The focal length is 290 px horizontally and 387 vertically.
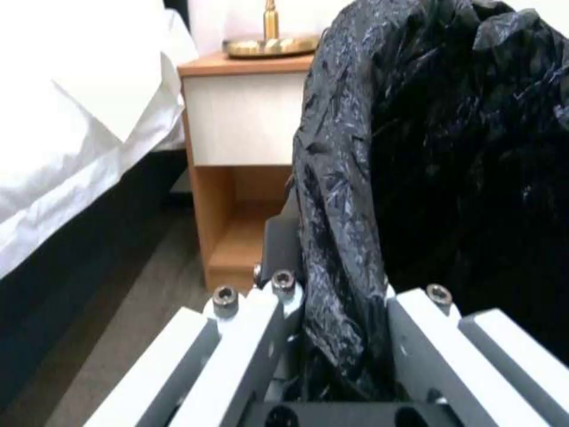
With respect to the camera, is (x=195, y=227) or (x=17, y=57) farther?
(x=195, y=227)

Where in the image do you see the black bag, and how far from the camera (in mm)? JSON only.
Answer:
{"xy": [341, 284], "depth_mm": 92}

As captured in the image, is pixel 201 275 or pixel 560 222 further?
pixel 201 275

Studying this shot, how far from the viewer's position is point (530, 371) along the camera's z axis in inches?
2.59

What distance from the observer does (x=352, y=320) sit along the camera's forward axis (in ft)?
0.288

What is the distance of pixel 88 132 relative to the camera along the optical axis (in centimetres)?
39.0

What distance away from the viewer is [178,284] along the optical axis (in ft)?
2.702

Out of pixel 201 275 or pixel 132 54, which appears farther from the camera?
pixel 201 275

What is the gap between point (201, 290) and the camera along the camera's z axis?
0.804 meters

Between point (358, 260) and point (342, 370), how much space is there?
0.082 feet

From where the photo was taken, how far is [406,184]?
0.598 ft

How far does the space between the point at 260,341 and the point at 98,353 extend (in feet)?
2.479

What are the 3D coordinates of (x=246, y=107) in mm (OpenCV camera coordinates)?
(-79, -166, 605)

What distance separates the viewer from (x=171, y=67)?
1.575 ft

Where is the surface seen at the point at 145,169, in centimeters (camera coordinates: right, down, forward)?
(-31.5, -7.5, 65.7)

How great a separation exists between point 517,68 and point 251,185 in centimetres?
89.1

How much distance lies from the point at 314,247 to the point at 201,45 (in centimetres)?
96.2

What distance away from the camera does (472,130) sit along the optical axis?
0.560 ft
